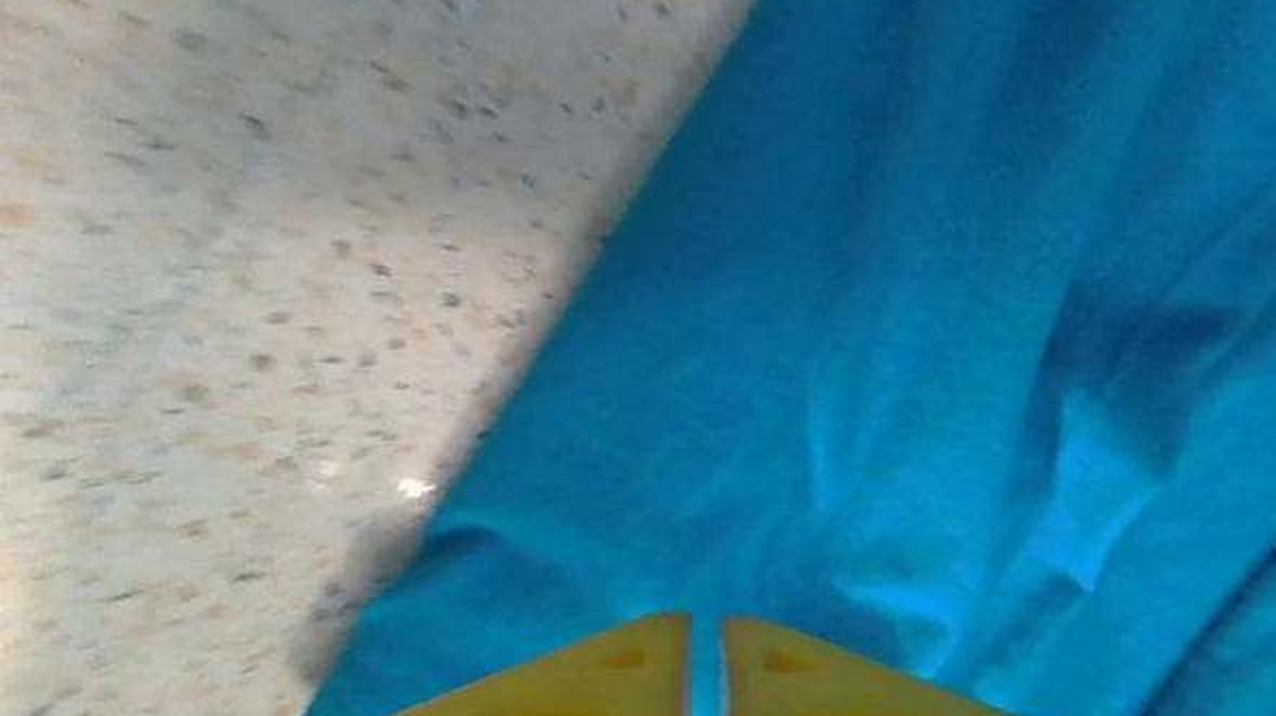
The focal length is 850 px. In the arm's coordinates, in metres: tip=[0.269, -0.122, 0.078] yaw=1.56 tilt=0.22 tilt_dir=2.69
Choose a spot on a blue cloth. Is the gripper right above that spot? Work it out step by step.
Blue cloth: pixel (963, 364)
Where the gripper would land: (673, 445)
Gap right in the image ≈ 0.052 m
Gap up in the image ≈ 0.015 m
Image right, in the arm's axes = (cos(yaw), sin(yaw)) = (cos(1.56), sin(1.56)) = (0.011, 1.000)
Image up, in the arm's axes = (-sin(yaw), cos(yaw)) = (-1.000, 0.011)
Move = gap right · image right + gap up · image up = 0.052 · (0.011, 1.000) + 0.015 · (-1.000, 0.011) = (-0.014, 0.052) m
Target = tip + move = (0.269, -0.122) + (-0.014, 0.052) = (0.255, -0.070) m
Distance to move = √((-0.014)² + 0.052²) = 0.054 m
Lined up (within 0.02 m)? 0.054 ≥ 0.02, so no
